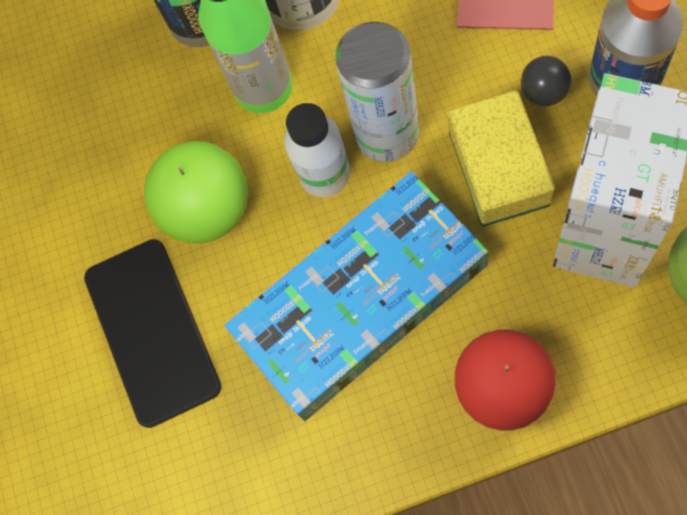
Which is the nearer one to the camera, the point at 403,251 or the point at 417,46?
the point at 403,251

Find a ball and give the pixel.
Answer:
[545,81]

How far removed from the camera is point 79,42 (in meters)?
0.864

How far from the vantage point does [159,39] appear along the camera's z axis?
85.5 centimetres

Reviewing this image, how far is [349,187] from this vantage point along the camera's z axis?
0.789 m

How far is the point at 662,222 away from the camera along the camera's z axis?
601 millimetres

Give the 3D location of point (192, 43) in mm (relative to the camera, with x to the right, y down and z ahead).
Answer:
(-130, -186, 842)

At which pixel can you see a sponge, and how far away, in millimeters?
[500,158], 740 millimeters

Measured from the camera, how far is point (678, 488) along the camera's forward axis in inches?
54.36

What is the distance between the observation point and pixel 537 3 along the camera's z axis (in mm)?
818

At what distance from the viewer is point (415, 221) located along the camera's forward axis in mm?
733

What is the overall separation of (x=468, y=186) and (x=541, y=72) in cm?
10.6

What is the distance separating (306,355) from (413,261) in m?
0.107

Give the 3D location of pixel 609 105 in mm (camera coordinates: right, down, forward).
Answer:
(174, -100, 626)

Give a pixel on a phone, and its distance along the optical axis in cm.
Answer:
[151, 334], 76.2 cm

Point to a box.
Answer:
(357, 295)

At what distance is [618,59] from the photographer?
0.715m

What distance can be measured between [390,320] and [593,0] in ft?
1.106

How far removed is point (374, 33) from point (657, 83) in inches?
9.38

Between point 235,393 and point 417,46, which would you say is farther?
point 417,46

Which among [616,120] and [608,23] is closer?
[616,120]
